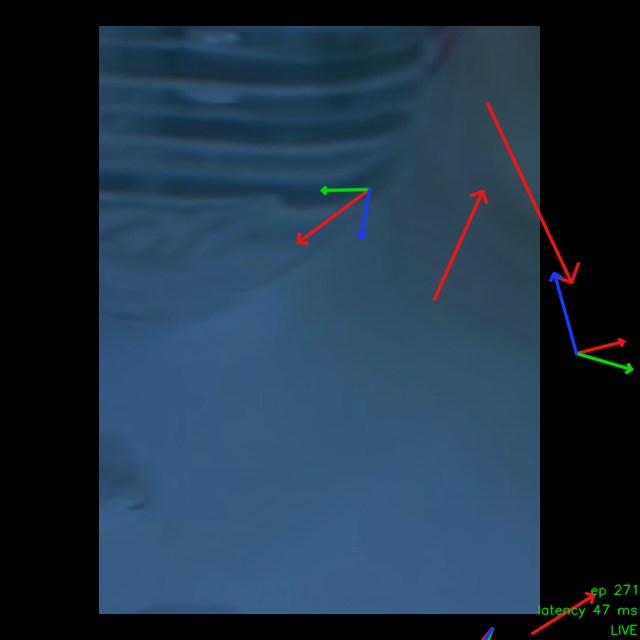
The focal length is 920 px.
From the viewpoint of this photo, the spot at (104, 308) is 19 cm away.
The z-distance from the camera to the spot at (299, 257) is 20 cm.
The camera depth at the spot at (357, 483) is 20 cm.
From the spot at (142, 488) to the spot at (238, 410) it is 3 cm.
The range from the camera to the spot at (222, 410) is 20 cm.
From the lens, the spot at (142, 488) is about 19 cm away.
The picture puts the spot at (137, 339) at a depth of 20 cm.
